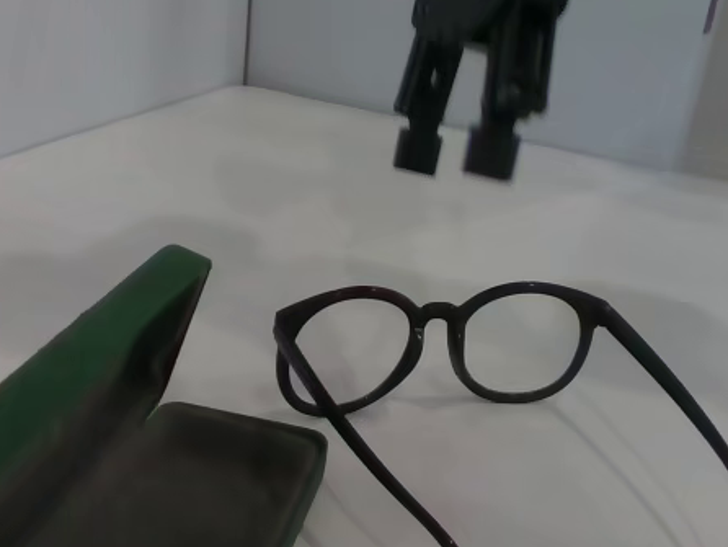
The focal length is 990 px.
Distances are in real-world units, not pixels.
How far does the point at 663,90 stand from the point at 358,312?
1.403 feet

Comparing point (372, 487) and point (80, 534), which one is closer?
point (80, 534)

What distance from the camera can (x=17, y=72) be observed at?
61.0 cm

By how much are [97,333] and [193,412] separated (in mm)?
104

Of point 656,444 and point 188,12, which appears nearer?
point 656,444

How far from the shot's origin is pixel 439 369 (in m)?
0.44

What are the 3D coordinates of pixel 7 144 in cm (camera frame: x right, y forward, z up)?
(-22.0, 61.7, 8.0)

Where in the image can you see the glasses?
(439, 311)

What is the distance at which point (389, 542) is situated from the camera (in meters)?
0.33

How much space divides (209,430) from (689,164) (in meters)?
0.58

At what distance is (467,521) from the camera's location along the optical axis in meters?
0.34

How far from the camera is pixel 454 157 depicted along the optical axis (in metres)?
0.76

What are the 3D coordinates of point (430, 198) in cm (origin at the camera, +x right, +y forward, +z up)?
(4.4, 66.7, 5.1)

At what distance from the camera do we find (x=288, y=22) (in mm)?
870

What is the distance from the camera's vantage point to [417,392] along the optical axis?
16.63 inches

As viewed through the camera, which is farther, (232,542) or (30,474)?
(232,542)

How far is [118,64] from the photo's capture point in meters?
0.71

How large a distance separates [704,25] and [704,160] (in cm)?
11.0
